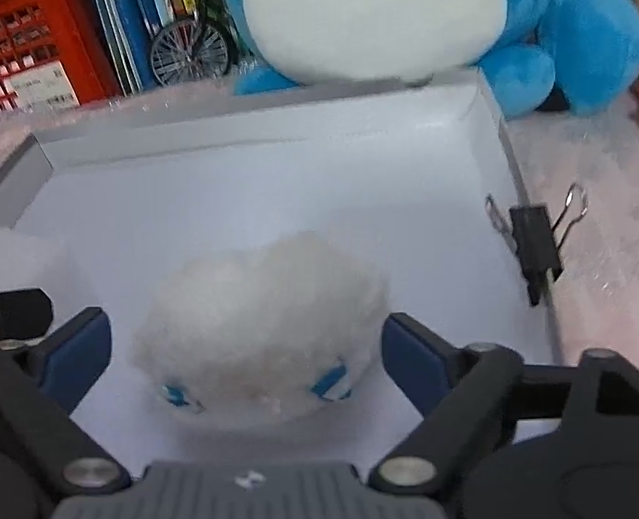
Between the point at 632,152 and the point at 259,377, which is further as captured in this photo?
the point at 632,152

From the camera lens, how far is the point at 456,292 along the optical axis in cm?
21.0

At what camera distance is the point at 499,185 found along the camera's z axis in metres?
0.23

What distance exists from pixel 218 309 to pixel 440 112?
20.1 cm

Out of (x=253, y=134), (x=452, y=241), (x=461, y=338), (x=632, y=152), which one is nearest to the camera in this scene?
(x=461, y=338)

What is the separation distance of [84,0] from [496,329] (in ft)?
1.26

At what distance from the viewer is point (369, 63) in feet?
0.91

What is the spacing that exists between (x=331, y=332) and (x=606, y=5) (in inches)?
9.50

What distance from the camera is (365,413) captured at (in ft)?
0.57

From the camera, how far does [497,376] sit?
8.8 cm

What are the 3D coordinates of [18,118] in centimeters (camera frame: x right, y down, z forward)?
(-26.5, -12.0, 41.3)

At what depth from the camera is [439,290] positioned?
0.21 metres

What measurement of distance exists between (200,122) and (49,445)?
0.28 meters

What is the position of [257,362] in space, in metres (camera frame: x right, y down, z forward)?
(-0.016, 0.027, 0.138)

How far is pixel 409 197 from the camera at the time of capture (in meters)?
0.26

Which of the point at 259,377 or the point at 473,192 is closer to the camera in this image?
the point at 259,377

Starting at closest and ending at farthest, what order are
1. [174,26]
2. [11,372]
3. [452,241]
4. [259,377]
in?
[11,372] < [259,377] < [452,241] < [174,26]

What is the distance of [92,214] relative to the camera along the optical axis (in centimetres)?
30.1

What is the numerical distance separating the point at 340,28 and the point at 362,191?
86 millimetres

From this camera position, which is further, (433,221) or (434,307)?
(433,221)

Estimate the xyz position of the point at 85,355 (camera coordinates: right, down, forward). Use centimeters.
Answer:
(-5.2, 2.3, 11.4)

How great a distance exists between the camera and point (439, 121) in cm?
29.2

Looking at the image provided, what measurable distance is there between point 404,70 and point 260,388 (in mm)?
203
